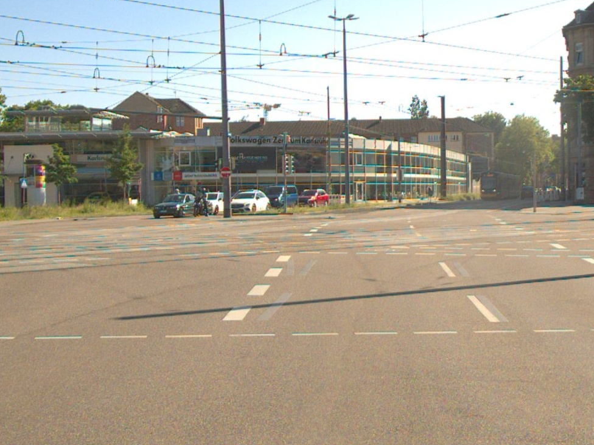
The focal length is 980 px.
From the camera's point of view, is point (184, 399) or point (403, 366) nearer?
point (184, 399)

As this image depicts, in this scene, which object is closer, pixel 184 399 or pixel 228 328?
pixel 184 399

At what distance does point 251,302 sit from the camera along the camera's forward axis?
560 inches

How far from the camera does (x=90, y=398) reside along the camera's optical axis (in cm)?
761

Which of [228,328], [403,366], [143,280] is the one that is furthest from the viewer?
[143,280]

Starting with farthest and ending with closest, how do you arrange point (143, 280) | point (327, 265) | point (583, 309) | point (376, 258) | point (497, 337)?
point (376, 258) → point (327, 265) → point (143, 280) → point (583, 309) → point (497, 337)

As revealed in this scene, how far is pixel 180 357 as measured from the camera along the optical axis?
947 centimetres

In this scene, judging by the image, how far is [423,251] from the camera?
77.7ft

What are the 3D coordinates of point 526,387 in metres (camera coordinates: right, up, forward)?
(1.84, -1.26, 7.81)

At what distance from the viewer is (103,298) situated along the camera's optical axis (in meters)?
14.7

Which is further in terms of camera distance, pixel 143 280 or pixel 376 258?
pixel 376 258

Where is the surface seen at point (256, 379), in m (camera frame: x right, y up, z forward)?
(-0.33, -1.25, 8.29)

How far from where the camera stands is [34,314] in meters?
13.0

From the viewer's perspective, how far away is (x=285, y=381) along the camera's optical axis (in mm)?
8141

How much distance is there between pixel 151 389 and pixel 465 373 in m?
2.69

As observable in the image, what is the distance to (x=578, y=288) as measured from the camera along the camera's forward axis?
15.9 m

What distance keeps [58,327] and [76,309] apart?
68.7 inches

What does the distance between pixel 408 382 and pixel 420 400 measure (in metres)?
0.69

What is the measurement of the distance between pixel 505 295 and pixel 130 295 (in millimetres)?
5712

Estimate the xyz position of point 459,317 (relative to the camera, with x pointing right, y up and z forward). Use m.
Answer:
(2.06, -1.15, 12.41)

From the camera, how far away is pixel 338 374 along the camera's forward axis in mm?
8372

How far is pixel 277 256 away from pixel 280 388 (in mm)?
14513

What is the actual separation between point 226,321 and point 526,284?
6.52m
